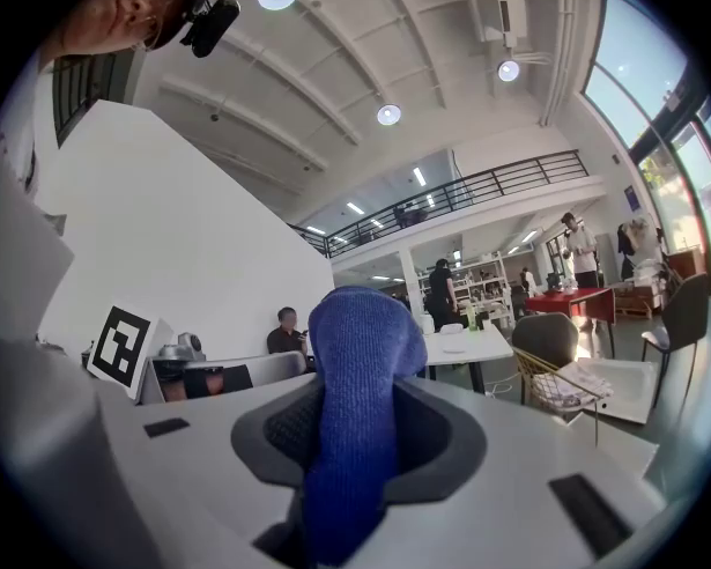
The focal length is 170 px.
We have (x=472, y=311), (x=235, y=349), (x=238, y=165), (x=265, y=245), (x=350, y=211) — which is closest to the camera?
(x=472, y=311)

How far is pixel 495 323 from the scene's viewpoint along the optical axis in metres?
3.22

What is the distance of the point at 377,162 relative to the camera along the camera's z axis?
471.0 centimetres

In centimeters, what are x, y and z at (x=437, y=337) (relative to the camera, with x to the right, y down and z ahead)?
(63.9, 40.9, 125.0)

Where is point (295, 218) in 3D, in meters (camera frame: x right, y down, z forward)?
(-2.415, -2.679, 6.603)

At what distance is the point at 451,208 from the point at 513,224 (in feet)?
5.83

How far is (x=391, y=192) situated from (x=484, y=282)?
5.24 meters

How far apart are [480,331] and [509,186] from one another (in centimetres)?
404.9

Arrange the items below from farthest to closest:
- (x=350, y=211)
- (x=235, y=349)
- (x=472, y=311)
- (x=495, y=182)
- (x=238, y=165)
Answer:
(x=350, y=211) → (x=238, y=165) → (x=495, y=182) → (x=235, y=349) → (x=472, y=311)

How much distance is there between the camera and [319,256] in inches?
116.80

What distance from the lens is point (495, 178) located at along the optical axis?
10.072 ft

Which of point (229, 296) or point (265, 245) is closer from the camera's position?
point (229, 296)

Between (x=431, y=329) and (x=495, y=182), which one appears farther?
(x=495, y=182)

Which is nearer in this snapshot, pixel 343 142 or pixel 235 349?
pixel 235 349

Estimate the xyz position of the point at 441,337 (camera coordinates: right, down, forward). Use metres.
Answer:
(0.650, 0.399, 1.213)

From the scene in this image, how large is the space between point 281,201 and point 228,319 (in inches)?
269.04

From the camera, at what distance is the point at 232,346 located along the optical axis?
4.696ft

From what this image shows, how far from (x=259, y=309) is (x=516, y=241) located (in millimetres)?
7334

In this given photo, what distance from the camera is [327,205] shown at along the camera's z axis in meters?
5.84

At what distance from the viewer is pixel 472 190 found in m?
3.44

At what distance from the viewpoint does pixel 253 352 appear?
159.5cm

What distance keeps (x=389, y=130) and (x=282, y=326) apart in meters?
6.16

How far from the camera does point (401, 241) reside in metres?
4.19
